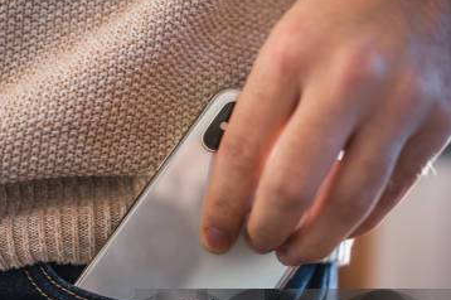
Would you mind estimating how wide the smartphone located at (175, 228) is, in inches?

2.9

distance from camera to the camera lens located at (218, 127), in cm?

42.1

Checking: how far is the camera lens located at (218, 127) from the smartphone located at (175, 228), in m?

0.047

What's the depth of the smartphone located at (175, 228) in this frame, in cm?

42.8

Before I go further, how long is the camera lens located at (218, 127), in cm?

2.2

